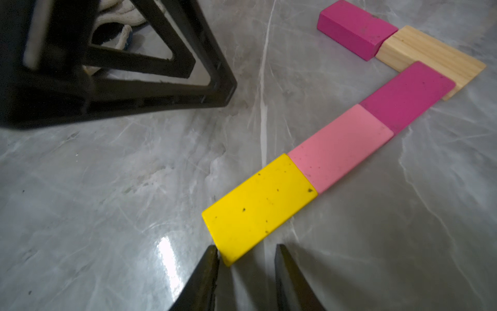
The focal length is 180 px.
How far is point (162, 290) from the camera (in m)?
0.098
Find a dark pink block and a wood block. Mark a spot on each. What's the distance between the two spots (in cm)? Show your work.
Dark pink block: at (420, 86), depth ≈ 11.7 cm
Wood block: at (249, 213), depth ≈ 9.6 cm
Offset in the image plane ≈ 13.5 cm
Depth offset = 11.7 - 9.6 = 2.1 cm
Straight-line distance = √(offset in the image plane² + depth offset²) = √(13.5² + 2.1²) = 13.7 cm
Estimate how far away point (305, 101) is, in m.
0.140
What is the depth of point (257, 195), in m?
0.099
